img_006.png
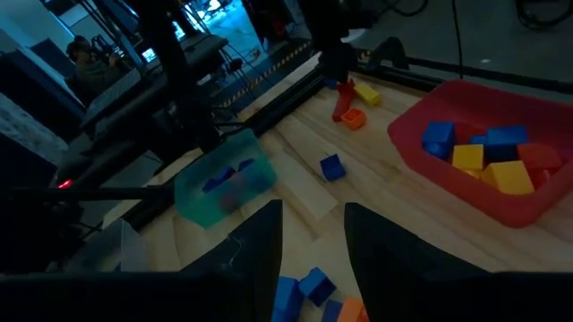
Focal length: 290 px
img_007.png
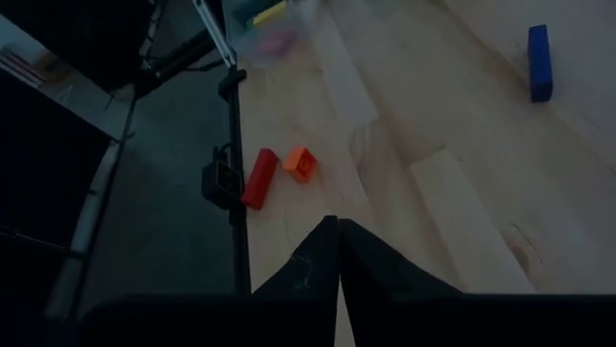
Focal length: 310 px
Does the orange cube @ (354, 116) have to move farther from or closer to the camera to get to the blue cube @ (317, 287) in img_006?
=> Closer.
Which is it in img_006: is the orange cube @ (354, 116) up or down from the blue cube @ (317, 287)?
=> Up.
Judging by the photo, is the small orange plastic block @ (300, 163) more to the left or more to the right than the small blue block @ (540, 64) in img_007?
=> Left.
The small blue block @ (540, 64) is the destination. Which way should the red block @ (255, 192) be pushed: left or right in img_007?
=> Right.
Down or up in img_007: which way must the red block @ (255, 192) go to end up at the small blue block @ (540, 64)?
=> Up.
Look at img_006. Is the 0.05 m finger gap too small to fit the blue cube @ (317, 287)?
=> No.
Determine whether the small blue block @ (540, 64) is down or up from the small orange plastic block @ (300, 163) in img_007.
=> Up.
